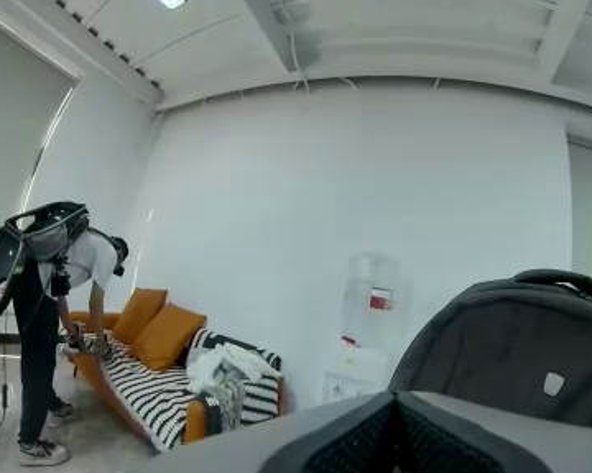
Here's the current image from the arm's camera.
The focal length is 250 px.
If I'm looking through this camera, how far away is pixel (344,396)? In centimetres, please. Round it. 95 cm.
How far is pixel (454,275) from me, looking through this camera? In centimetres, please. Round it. 112 cm.
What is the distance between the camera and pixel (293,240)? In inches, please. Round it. 64 in.
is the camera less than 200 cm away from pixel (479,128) Yep.
